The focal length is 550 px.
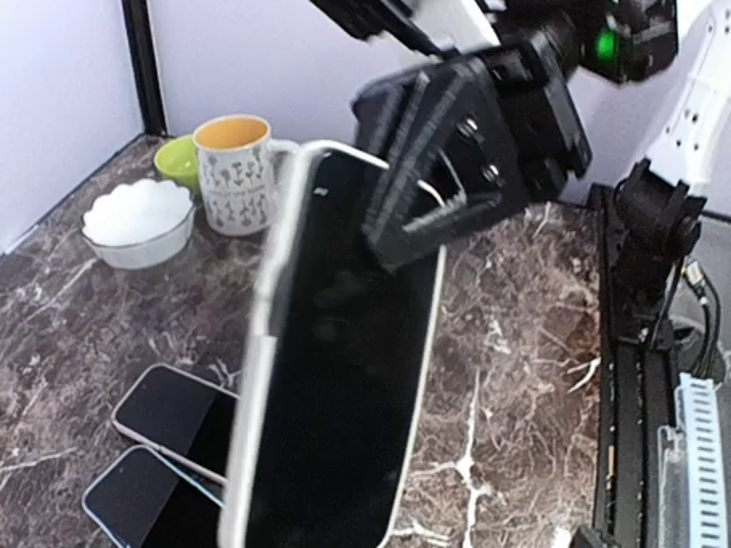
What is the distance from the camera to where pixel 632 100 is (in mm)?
660

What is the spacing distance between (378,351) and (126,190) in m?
0.547

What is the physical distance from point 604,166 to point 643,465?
18.05 inches

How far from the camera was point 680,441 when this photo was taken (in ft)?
1.400

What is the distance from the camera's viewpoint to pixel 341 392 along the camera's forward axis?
0.185 meters

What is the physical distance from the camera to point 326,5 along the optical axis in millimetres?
204

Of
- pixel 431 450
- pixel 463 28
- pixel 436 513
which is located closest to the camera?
pixel 463 28

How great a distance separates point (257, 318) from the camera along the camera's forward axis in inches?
6.65

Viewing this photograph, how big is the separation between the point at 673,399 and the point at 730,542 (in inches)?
6.02

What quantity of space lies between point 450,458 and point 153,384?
26.2 cm

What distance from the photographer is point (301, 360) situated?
17.3cm

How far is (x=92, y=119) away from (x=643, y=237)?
2.528 feet

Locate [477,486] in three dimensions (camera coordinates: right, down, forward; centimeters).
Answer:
(9.0, 16.5, 40.6)

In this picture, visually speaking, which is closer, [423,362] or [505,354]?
[423,362]

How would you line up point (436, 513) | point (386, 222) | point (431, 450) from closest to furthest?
point (386, 222), point (436, 513), point (431, 450)

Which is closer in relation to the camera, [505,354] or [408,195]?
[408,195]

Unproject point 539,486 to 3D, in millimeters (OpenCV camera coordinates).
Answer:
(140, 168, 404)

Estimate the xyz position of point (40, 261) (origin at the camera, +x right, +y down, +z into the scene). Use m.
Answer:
(-0.396, -0.017, 0.594)

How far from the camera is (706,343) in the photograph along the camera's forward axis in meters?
0.513

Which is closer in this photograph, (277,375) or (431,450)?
(277,375)

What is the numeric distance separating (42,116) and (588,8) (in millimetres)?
700

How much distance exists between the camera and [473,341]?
1.708 ft

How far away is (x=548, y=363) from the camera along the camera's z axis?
500 millimetres
